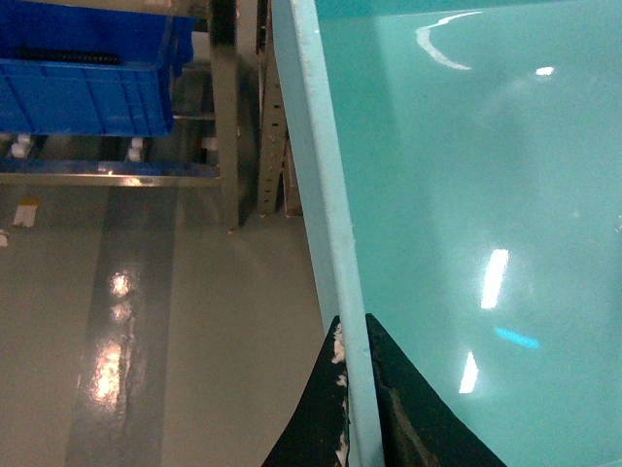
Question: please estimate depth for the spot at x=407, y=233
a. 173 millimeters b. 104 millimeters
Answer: a. 173 millimeters

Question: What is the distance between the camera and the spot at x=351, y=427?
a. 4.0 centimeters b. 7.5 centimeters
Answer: b. 7.5 centimeters

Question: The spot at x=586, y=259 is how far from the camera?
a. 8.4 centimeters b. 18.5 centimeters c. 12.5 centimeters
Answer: b. 18.5 centimeters

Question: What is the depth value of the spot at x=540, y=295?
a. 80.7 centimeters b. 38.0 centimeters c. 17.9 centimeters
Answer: c. 17.9 centimeters

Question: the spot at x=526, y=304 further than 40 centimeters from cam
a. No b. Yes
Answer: a. No

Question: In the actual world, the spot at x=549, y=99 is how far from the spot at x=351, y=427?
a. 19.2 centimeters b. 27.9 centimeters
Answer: a. 19.2 centimeters

